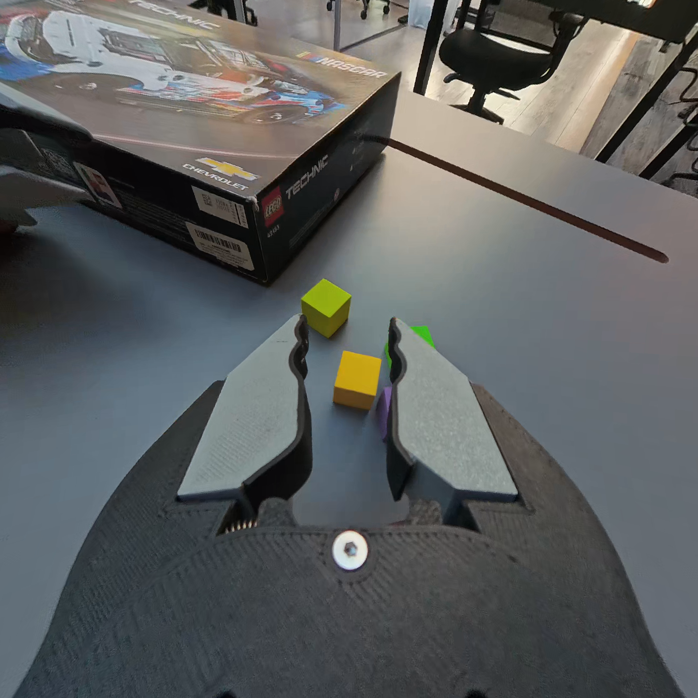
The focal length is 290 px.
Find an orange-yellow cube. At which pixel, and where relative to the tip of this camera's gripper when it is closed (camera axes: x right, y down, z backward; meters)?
(357, 379), offset (0.005, 0.032, -0.020)

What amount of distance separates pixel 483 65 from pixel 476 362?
195.0 cm

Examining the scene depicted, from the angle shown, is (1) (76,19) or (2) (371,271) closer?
(2) (371,271)

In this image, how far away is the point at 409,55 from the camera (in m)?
2.668

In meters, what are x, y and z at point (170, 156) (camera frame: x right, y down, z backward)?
(-0.115, -0.124, -0.189)

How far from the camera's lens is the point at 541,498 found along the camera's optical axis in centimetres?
6.2

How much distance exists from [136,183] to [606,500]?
36.8cm

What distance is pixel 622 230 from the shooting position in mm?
322

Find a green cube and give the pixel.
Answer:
[423,334]

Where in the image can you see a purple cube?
(383, 411)

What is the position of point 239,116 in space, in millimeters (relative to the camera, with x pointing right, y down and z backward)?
(-86, -181, -228)

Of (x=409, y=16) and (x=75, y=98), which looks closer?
(x=75, y=98)

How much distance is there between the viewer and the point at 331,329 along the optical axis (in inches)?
8.26

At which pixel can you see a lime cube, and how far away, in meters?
(327, 306), 0.198 meters

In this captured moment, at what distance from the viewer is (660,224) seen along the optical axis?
33.6 cm

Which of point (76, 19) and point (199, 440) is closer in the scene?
point (199, 440)

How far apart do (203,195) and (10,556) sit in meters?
0.210

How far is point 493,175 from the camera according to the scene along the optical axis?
35.6cm

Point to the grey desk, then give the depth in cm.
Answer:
(529, 302), 25.4 cm

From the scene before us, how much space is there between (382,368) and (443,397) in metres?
0.120

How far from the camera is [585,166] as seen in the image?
1.279ft

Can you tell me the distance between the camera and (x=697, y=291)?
282mm
